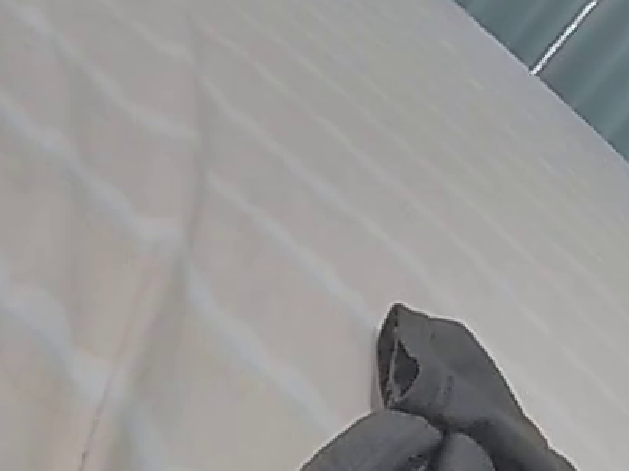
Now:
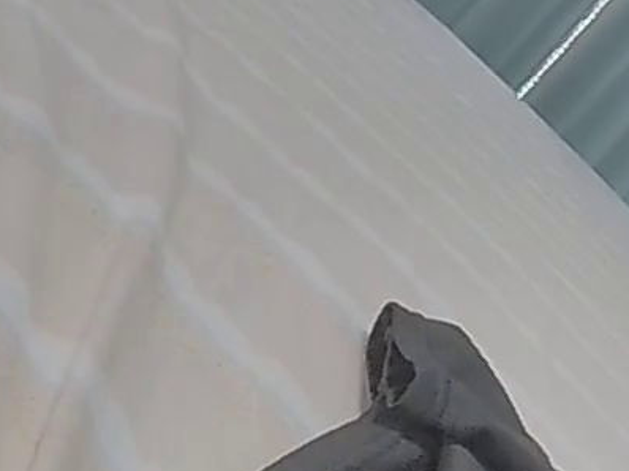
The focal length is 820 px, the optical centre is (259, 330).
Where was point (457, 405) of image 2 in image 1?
[458, 398]
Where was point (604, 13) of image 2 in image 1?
out of view
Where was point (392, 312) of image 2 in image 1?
[398, 312]
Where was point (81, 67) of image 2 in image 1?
[104, 92]
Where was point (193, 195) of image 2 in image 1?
[213, 211]
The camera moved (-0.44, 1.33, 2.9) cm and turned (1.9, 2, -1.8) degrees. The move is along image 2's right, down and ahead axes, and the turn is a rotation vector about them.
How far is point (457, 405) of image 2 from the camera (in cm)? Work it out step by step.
Match in image 1: (458, 398)
Lens distortion: small
Corrected for the turn = (458, 398) rotated by (-1.9, -2, 1.8) degrees = (426, 431)
Parallax in x = 426 - 457 = -31 px
Pixels from centre = 426 - 259 = 167 px
Depth = (focal length * move right - pixels from centre * move ahead) / parallax = (820 * (-0.44) - 167 * 2.9) / (-31) = (-360.8 - 484.3) / (-31) = -845.1 / (-31) = 27.3 cm
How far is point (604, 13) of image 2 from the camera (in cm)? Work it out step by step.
Match in image 1: out of view, so can't triangulate
Depth by eye ~ 142.7 cm
